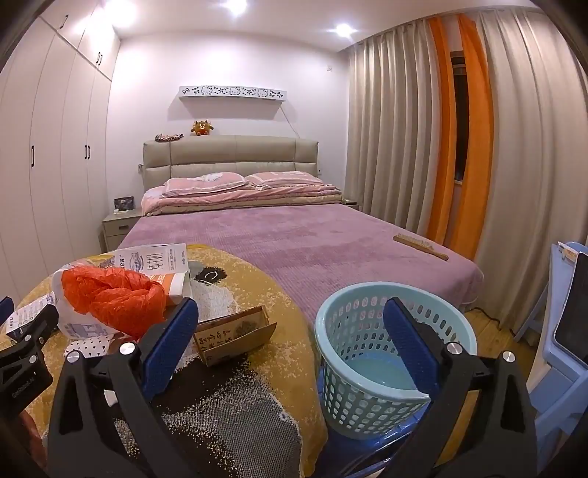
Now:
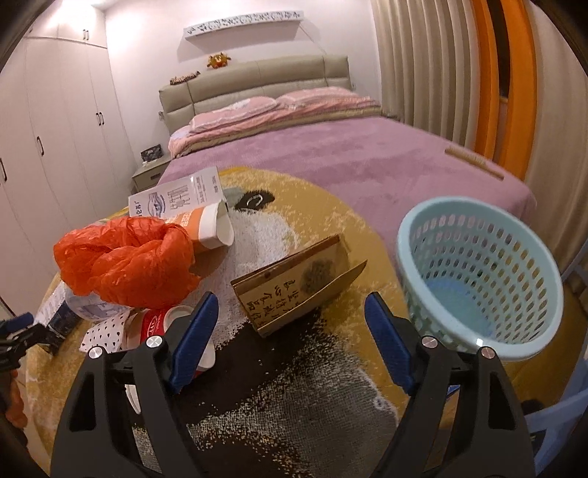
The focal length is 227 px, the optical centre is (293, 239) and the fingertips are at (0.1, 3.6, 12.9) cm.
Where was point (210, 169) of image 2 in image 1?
[180, 245]
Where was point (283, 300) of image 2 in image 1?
[222, 342]
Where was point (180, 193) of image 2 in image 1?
[156, 259]
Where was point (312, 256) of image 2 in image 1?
[243, 317]
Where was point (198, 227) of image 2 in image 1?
[169, 286]
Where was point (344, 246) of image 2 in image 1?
[265, 314]
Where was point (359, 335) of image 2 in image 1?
[272, 373]
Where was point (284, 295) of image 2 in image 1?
[222, 339]
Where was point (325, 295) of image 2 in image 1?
[248, 344]
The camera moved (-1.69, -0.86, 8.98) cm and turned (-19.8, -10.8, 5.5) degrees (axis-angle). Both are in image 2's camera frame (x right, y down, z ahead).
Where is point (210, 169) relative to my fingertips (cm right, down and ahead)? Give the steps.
Same point in image 1: (180, 245)
Lens distortion: too large to triangulate
Estimated depth ≈ 26.3 cm
Right of the camera ≈ -10.6 cm
Down from the camera ≈ -8.7 cm
Offset = (right, down, depth) − fingertips = (-10.6, -8.7, 26.3) − (0.1, 3.6, 12.9) = (-10.7, -12.3, 13.4) cm
Between the fingers? no
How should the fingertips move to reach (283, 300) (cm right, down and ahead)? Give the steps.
Same point in image 1: (222, 342)
Lens distortion: too large to triangulate
Estimated depth ≈ 14.1 cm
Right of the camera = (x − centre x) × depth / focal length = (283 − 293) × 14.1 / 227 = -0.6 cm
Down from the camera = (y − centre y) × depth / focal length = (300 − 239) × 14.1 / 227 = 3.8 cm
Offset = (right, down, depth) − fingertips = (-0.6, 3.8, 14.1) − (0.1, 3.6, 12.9) = (-0.7, 0.2, 1.2) cm
Between the fingers? maybe
